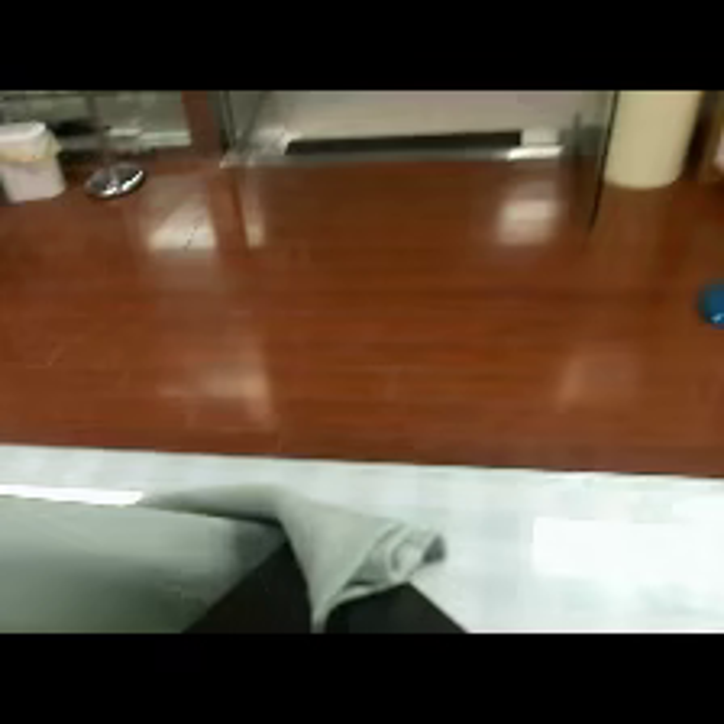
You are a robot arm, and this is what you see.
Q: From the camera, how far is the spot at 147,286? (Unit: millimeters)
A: 987 millimeters
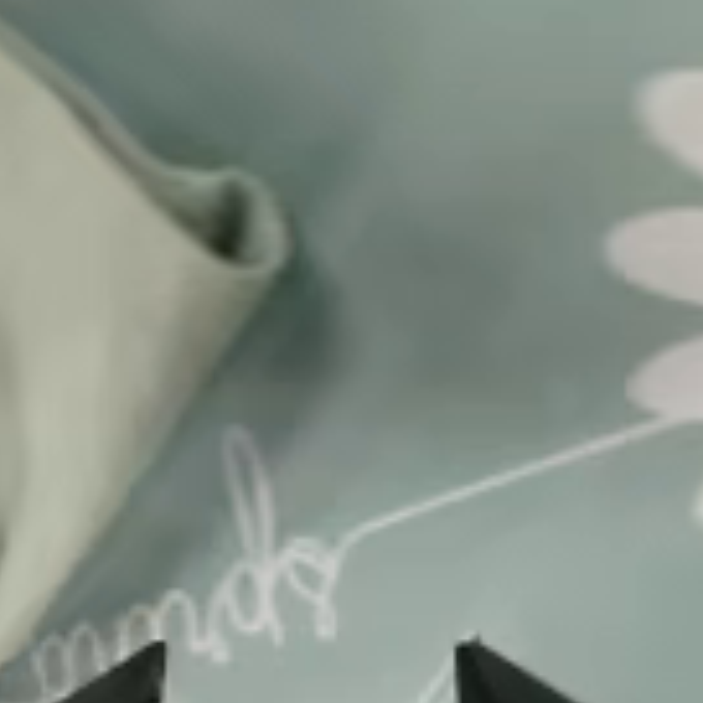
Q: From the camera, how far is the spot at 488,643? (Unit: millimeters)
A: 224 millimeters
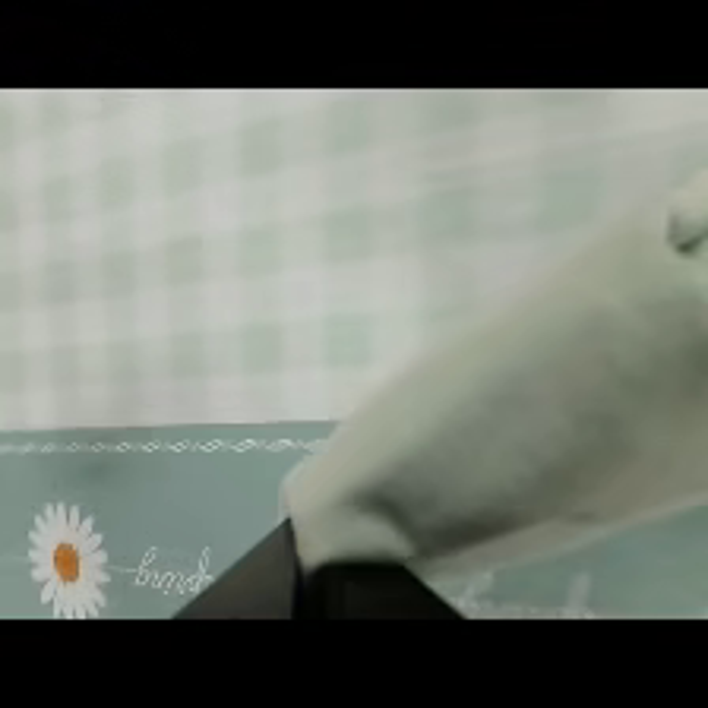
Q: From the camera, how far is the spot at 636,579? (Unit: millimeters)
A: 459 millimeters
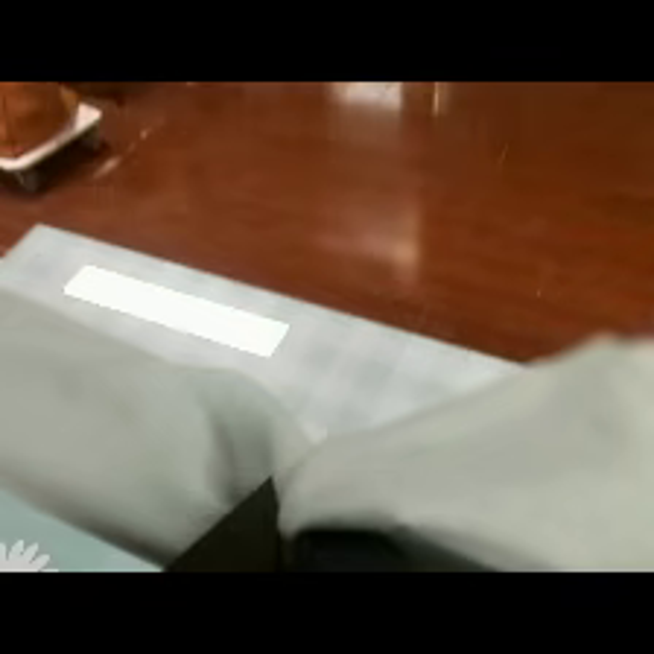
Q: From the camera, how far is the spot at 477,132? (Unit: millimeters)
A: 869 millimeters
